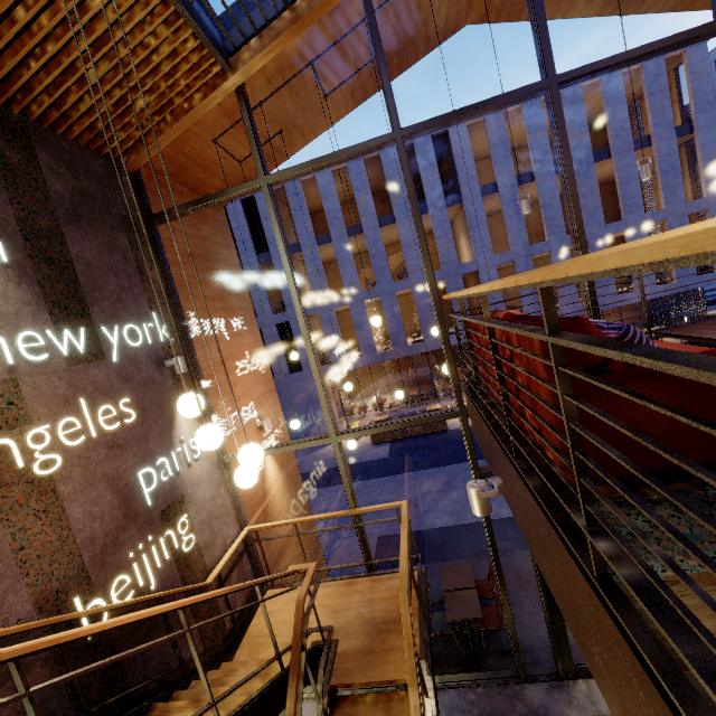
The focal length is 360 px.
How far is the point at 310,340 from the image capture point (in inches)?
215

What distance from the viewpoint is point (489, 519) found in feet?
17.9

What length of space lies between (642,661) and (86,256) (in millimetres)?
5682

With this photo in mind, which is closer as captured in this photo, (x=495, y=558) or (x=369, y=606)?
(x=369, y=606)

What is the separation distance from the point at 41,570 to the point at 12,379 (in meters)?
1.71

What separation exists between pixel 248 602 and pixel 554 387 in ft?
20.2

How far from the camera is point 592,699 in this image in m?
5.33

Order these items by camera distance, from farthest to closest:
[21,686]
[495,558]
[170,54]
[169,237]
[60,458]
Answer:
[169,237], [495,558], [170,54], [60,458], [21,686]

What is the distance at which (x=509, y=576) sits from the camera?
792 cm

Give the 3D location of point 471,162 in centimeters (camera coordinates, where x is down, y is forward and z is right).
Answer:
(-1103, 2023, 642)

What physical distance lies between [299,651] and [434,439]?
14.8 meters

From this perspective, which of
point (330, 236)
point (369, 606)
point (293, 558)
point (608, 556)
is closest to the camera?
point (608, 556)

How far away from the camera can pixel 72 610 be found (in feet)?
10.8

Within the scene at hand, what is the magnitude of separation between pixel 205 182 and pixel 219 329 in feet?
9.76

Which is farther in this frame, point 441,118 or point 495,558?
point 495,558

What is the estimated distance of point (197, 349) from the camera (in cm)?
608

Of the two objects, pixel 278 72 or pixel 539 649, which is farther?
pixel 539 649

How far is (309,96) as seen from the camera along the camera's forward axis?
652cm

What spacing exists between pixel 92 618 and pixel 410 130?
661 centimetres

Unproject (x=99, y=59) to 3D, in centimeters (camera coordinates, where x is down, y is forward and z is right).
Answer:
(-337, 405, -293)

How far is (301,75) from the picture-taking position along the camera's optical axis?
595cm

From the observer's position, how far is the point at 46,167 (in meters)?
4.10

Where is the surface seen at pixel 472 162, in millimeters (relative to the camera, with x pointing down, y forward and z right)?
(-11034, 20234, 6481)
